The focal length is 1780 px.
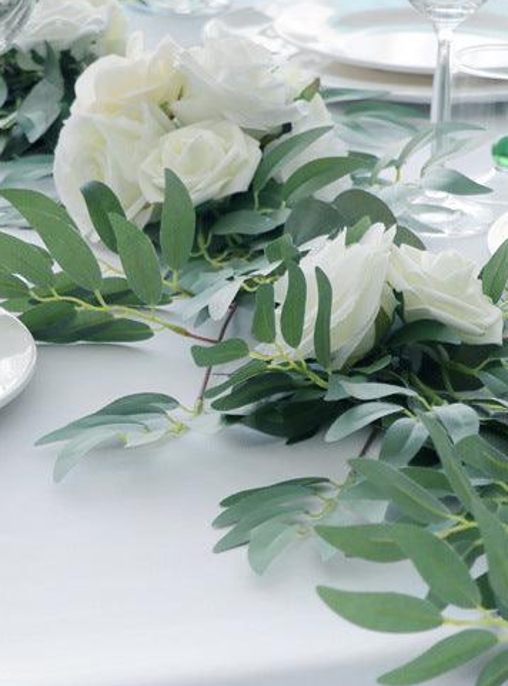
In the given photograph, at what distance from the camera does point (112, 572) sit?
0.73 metres

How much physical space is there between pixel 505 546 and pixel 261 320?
0.21 meters

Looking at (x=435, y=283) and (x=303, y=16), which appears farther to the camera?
(x=303, y=16)

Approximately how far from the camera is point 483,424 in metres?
0.80

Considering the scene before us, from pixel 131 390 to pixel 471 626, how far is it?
1.01 feet

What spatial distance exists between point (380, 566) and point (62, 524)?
0.14 meters

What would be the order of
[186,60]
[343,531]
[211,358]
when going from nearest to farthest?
[343,531] → [211,358] → [186,60]

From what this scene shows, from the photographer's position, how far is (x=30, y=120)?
4.02ft

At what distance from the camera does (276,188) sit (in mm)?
995

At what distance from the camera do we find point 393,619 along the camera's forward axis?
2.02ft

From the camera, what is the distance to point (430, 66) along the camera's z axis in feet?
4.63

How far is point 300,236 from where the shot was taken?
947 millimetres

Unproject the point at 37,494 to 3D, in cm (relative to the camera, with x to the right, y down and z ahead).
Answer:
(-10, 7, 79)

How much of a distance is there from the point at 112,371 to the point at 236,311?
0.10m

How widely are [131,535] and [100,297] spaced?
0.60 feet

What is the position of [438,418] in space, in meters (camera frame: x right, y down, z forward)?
(0.08, 0.03, 0.76)

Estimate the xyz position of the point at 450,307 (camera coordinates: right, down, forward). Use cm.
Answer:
(9, -2, 81)

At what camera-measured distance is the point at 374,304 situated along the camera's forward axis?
0.79 metres

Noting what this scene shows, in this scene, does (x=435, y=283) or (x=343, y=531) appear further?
(x=435, y=283)

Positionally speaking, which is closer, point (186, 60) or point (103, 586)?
point (103, 586)

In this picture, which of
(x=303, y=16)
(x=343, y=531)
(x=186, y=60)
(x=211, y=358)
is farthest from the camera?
(x=303, y=16)

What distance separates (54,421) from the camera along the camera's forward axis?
866 mm

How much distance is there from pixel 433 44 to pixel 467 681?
90cm
